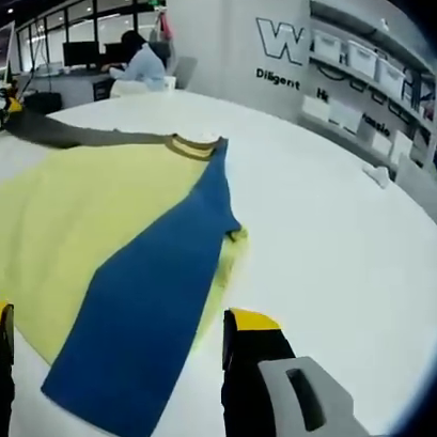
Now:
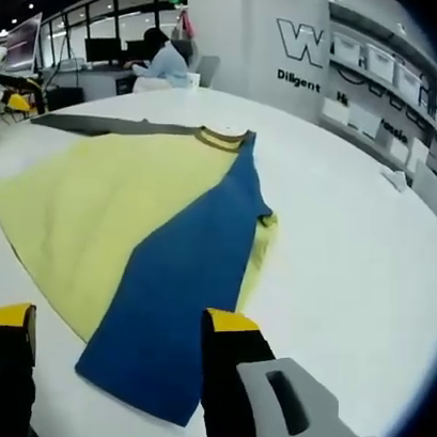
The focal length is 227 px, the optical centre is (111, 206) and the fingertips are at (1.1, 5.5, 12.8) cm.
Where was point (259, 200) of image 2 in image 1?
[227, 213]
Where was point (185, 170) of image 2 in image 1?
[154, 181]
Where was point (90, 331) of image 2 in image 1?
[54, 354]
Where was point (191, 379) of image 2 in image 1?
[154, 396]
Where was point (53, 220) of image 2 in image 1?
[21, 239]
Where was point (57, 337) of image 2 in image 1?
[23, 360]
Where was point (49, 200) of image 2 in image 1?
[18, 217]
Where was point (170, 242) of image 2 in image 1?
[135, 260]
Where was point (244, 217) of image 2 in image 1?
[211, 233]
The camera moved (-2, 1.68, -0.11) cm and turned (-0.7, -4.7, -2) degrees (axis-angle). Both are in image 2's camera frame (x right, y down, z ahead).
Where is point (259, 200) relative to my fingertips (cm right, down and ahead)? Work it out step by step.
Same point in image 1: (227, 213)
Lens distortion: too large to triangulate
Depth by eye ≈ 23.9 cm
Right of the camera ≈ 18.3 cm
Down from the camera ≈ -0.8 cm
Offset = (right, down, depth) − fingertips = (18.3, -0.8, 23.9) − (1.1, 5.5, 12.8) = (17.2, -6.3, 11.1) cm
Between the fingers? no
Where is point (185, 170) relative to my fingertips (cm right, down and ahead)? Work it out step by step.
Same point in image 1: (154, 181)
Lens distortion: too large to triangulate
Depth by eye ≈ 32.1 cm
Right of the camera ≈ 10.9 cm
Down from the camera ≈ -5.4 cm
Offset = (right, down, depth) − fingertips = (10.9, -5.4, 32.1) − (1.1, 5.5, 12.8) = (9.8, -10.9, 19.3) cm
Between the fingers? no
